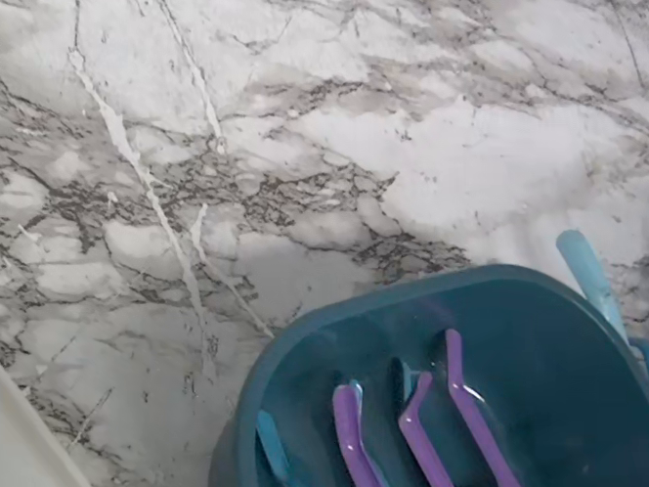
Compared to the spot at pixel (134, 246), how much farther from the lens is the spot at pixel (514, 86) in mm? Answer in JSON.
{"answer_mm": 160}
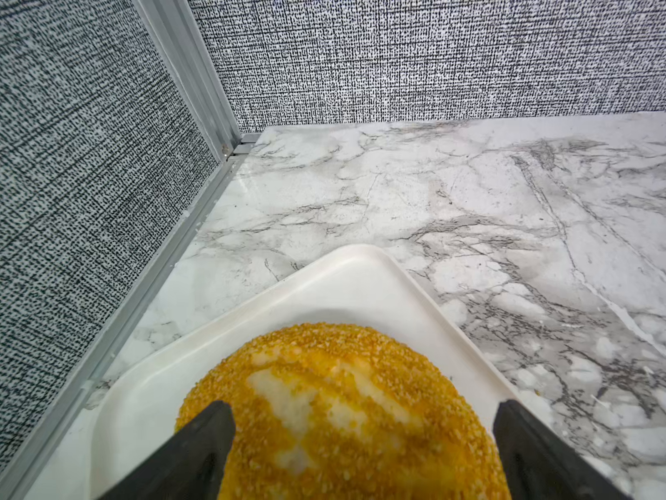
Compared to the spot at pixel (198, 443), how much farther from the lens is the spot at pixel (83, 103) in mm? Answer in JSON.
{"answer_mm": 208}
